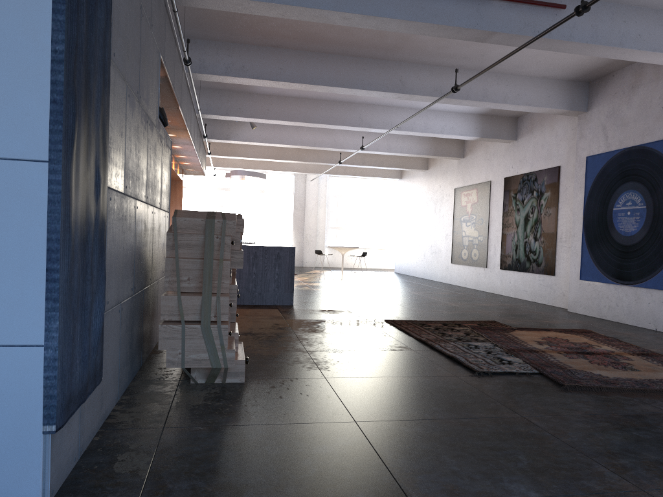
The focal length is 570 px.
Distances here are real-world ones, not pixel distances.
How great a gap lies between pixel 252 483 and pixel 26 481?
0.88 meters

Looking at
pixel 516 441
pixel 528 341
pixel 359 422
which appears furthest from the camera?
pixel 528 341

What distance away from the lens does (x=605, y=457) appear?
119 inches

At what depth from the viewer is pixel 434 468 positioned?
2.78 meters

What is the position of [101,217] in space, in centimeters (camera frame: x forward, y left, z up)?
(281, 125, 21)

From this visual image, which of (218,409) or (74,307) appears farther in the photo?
(218,409)

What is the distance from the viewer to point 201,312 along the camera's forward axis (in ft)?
13.1

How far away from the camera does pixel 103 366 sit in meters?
3.20

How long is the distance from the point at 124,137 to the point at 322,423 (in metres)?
2.16

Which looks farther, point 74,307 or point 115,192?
point 115,192

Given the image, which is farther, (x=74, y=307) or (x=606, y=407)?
(x=606, y=407)

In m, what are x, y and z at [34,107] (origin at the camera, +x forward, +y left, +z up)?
(2.15, 1.21, 0.58)

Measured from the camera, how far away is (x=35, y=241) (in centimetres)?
217

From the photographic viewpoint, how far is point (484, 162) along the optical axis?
46.8 ft

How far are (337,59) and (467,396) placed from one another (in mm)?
6343

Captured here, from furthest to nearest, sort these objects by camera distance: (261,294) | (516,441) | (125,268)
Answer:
(261,294) → (125,268) → (516,441)

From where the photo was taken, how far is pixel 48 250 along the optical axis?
2185 mm

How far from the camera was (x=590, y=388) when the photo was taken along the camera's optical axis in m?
4.52

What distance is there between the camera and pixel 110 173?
322 centimetres

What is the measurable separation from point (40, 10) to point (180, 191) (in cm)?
1254

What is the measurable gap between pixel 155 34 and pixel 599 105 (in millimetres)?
7439

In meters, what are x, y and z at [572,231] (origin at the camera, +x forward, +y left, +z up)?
(10.16, -3.83, 0.53)

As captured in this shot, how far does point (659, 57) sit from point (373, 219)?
57.1 ft
